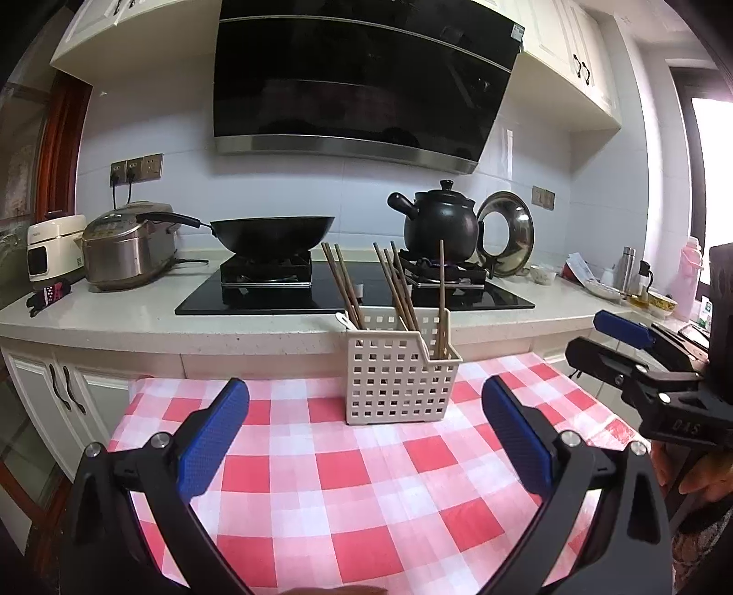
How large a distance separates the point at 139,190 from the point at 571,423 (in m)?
1.37

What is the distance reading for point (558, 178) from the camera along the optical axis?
1.11m

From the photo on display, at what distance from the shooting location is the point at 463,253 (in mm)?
714

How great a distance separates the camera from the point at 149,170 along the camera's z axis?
714 mm

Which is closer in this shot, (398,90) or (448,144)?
(398,90)

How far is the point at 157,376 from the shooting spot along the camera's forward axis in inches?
15.68

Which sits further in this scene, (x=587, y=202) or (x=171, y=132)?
(x=587, y=202)

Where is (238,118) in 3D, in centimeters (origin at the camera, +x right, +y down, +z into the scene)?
(-37.5, -54.0, 64.5)

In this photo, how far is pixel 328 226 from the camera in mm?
648

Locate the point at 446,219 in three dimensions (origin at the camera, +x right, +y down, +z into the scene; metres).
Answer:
(0.203, -0.205, 0.672)

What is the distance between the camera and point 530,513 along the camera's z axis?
0.21m

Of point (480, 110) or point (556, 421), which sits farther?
point (480, 110)

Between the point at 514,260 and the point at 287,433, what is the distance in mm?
862

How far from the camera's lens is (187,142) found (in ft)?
2.40

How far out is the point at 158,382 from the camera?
381 millimetres

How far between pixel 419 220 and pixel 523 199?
772 millimetres

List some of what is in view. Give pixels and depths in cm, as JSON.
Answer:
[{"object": "tablecloth", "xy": [366, 494], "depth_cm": 25.4}]

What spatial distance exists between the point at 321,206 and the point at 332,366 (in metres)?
0.65
